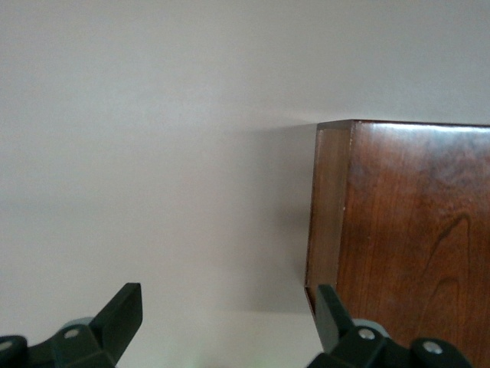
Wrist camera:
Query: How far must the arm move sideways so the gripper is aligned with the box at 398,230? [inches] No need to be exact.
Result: Right 8 in
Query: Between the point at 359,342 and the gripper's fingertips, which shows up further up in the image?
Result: The gripper's fingertips
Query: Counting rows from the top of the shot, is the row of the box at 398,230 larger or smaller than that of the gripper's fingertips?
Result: Smaller
